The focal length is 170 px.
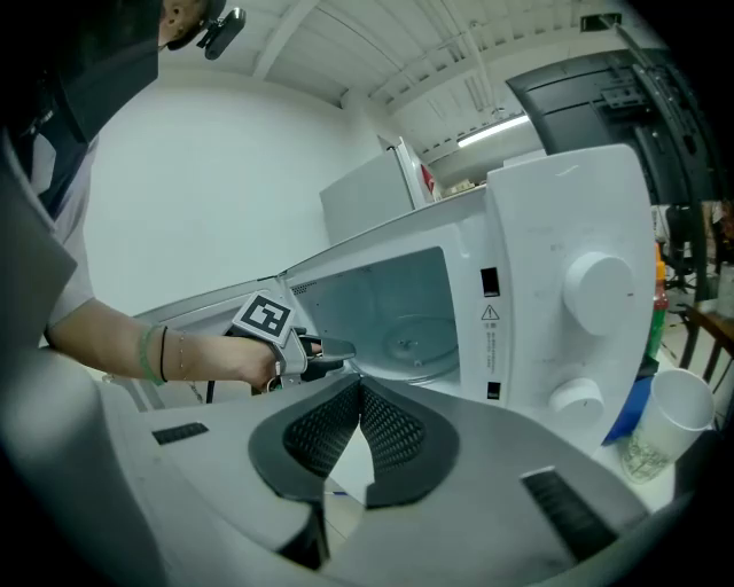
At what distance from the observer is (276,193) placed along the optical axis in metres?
0.855

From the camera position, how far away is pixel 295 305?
0.325 m

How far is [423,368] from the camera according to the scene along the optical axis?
25.6 cm

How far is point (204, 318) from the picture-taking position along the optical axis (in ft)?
0.668

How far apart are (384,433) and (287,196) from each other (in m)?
1.141

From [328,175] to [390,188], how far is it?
0.701 meters

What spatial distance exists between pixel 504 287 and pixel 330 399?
0.135 metres

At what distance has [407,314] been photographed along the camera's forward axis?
45.2cm

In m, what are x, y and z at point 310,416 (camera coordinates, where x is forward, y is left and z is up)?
(0.063, 0.024, -0.054)

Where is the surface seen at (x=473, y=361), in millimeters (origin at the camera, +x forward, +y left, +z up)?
(135, -96, -64)

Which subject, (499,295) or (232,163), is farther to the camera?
(232,163)

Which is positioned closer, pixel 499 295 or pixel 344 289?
pixel 499 295

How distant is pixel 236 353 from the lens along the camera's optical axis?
0.540ft

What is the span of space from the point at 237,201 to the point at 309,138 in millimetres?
854

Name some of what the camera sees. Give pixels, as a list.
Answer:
- control knobs [595, 282]
- paper cup [669, 419]

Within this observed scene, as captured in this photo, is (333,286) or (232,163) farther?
(232,163)

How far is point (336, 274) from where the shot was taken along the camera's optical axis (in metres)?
0.223

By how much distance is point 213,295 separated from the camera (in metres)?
0.218
